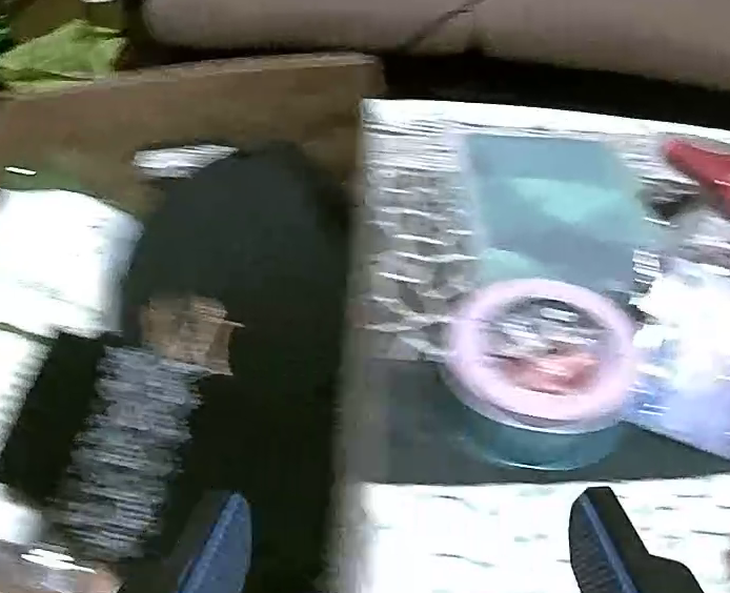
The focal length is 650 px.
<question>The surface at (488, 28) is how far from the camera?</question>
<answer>102.4 centimetres</answer>
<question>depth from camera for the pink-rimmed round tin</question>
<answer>34.7 centimetres</answer>
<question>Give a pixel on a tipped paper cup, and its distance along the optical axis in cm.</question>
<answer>No tipped paper cup in this image</answer>
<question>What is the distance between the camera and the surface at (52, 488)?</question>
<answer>26.7 centimetres</answer>
